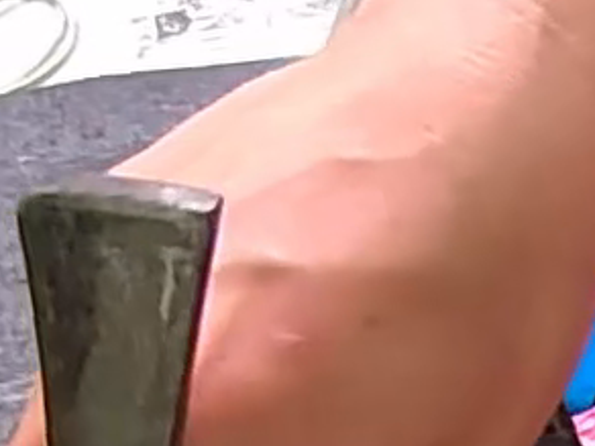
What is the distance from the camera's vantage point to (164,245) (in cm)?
13.3

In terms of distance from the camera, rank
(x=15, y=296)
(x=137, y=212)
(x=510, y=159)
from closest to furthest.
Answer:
(x=137, y=212), (x=510, y=159), (x=15, y=296)

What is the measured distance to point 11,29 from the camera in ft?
1.294

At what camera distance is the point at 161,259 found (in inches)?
5.27

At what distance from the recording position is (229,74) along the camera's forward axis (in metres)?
0.359

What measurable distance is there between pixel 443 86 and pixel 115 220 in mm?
75

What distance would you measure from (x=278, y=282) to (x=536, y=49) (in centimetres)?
5.9

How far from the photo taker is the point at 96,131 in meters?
0.340

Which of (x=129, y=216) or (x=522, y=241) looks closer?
(x=129, y=216)

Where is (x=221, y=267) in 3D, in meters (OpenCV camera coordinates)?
(-0.010, 0.006, 0.170)

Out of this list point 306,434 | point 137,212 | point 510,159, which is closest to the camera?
point 137,212

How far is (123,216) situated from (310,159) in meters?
0.058

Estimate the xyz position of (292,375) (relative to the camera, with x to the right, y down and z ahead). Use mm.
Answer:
(-1, 20, 164)

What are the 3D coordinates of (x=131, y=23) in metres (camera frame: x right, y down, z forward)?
(-0.052, -0.063, 0.396)

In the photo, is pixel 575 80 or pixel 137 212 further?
pixel 575 80

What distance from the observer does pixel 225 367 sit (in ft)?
0.533

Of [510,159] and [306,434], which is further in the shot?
[510,159]

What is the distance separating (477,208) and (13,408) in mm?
143

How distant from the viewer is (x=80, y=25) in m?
0.397

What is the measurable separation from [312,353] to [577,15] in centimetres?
7.3

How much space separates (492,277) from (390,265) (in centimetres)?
1.6

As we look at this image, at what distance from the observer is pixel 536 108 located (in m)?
0.190

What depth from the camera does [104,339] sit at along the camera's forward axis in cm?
13.9
